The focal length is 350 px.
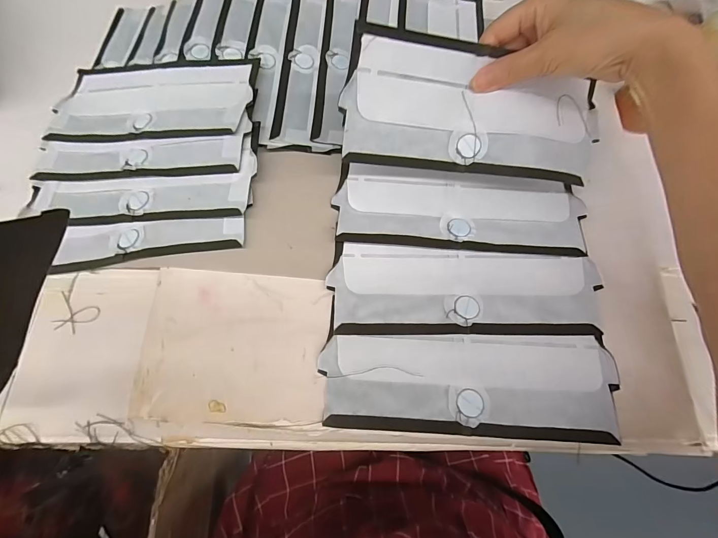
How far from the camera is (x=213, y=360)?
29.3cm

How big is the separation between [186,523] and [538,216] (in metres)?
0.48

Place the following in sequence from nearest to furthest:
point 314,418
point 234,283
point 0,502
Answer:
1. point 314,418
2. point 234,283
3. point 0,502

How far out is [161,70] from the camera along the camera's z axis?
404 millimetres

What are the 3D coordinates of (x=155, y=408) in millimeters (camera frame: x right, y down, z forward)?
(-162, 111, 278)

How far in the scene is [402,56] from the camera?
296 millimetres

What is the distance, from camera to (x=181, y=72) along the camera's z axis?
0.40 metres

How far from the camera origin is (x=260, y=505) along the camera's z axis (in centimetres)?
44.3

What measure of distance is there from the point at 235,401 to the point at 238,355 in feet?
0.12

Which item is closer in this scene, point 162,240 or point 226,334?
point 226,334

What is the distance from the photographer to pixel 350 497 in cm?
37.6

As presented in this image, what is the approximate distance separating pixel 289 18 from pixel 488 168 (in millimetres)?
304

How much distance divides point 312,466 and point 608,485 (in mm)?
484

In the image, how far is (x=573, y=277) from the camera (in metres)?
0.32

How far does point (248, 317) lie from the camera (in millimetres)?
308

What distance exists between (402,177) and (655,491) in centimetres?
58.1

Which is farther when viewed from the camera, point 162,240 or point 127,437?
point 162,240

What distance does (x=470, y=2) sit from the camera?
443 mm

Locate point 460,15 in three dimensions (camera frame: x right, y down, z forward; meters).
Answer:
(0.126, -0.315, 0.434)

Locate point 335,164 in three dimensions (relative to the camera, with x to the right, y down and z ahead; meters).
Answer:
(-0.024, -0.107, 0.359)

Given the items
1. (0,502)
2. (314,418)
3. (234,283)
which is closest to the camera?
(314,418)

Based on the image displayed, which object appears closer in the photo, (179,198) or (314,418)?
(314,418)

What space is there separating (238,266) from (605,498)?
2.215ft
